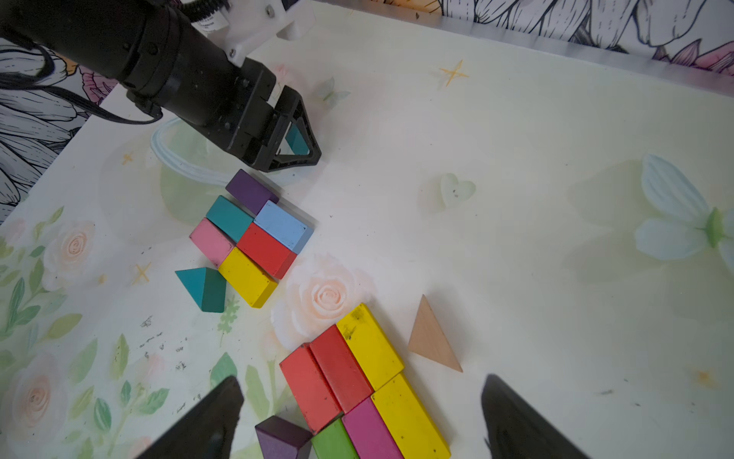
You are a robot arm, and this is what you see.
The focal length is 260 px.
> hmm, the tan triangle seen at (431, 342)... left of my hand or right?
To reach the tan triangle seen at (431, 342), the hand has to go right.
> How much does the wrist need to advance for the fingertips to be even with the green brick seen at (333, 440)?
Counting only the direction the gripper points, the green brick seen at (333, 440) is ahead of the jaw tips by 5.1 centimetres.
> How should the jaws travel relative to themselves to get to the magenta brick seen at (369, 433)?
To touch the magenta brick seen at (369, 433), the robot must shift its gripper 0.6 centimetres right, 12.2 centimetres down and 5.1 centimetres forward.
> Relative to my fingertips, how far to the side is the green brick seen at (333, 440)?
The left/right displacement of the green brick seen at (333, 440) relative to the tool tip is 2.2 centimetres left.
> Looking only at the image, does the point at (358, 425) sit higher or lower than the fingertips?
The point at (358, 425) is lower in the image.
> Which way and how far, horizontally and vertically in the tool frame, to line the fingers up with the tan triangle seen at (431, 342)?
Aligning the claw with the tan triangle seen at (431, 342) in gripper coordinates takes 5.2 centimetres right and 6.1 centimetres down.
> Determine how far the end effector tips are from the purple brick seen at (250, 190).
Measured at the fingertips, my distance to the purple brick seen at (250, 190) is 24.9 centimetres.
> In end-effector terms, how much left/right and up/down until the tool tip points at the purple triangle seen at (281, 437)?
The gripper is lined up with the purple triangle seen at (281, 437) once it moves 6.2 centimetres left and 12.9 centimetres down.
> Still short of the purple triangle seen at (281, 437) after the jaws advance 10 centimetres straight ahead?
nope
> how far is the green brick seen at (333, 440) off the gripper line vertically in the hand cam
In the tool frame, the up-or-down offset from the tool line to the green brick seen at (333, 440) is 13.2 centimetres down.
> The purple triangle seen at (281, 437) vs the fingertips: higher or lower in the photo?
In the photo, the purple triangle seen at (281, 437) appears lower than the fingertips.
